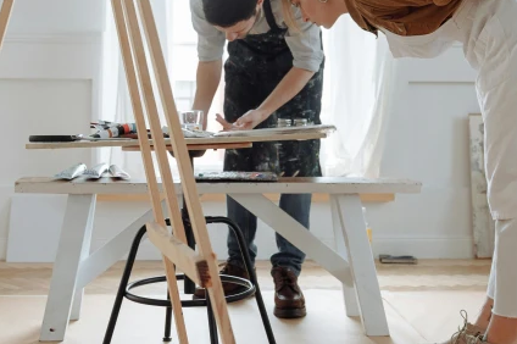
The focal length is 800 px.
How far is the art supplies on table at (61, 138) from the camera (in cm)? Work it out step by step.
Edge pixels: (28, 139), (85, 138)
True size: about 13.8 cm
Apparent size = sqrt((85 - 28)^2 + (139 - 138)^2) = 57 px
Depth = focal length * true size / apparent size = 800 * 13.8 / 57 = 193.7 cm
